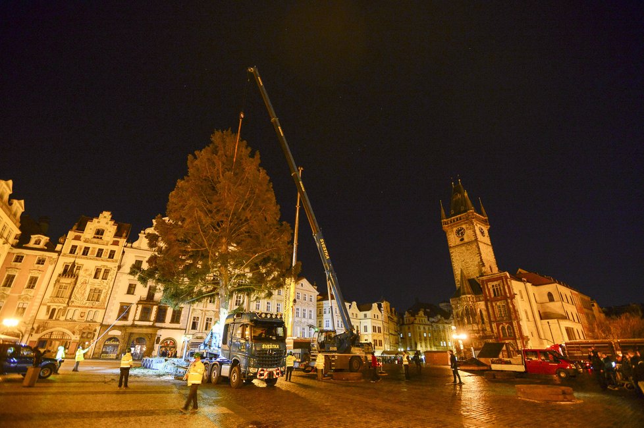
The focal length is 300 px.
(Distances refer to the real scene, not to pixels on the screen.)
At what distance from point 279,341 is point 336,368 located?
6.65 m

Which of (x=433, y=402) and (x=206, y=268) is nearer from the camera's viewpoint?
(x=433, y=402)

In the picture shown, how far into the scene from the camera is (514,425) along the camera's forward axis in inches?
324

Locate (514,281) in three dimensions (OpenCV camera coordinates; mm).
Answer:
(34027, 11924, 53094)

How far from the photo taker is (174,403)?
32.2 feet

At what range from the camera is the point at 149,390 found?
12203 millimetres

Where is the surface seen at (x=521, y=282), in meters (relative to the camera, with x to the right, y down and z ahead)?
(36.49, 12.44, 54.88)

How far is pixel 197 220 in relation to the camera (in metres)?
20.0

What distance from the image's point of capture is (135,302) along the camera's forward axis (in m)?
38.1

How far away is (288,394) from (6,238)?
40.9m

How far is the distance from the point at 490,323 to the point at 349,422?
54.5 m

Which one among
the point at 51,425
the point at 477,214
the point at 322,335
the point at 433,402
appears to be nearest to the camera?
the point at 51,425

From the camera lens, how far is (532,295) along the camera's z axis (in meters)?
54.5

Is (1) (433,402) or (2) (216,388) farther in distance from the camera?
(2) (216,388)

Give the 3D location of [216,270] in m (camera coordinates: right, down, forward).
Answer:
(-7.39, 3.96, 21.14)

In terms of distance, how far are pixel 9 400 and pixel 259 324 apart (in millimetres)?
9065

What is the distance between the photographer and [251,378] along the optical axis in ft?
47.1

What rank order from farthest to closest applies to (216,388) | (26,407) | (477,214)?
1. (477,214)
2. (216,388)
3. (26,407)

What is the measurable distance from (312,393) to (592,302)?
83381mm

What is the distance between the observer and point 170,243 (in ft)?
64.4

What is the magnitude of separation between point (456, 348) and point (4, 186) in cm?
6915

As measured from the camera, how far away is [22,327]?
33000 mm

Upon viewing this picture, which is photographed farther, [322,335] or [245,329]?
[322,335]
